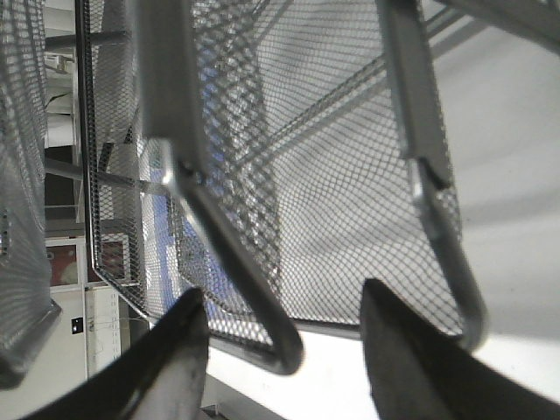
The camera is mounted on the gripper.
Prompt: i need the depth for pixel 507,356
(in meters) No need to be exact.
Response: ~0.17 meters

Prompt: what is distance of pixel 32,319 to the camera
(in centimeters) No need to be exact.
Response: ~14 centimeters

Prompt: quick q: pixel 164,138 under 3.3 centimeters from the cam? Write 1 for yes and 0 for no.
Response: 0

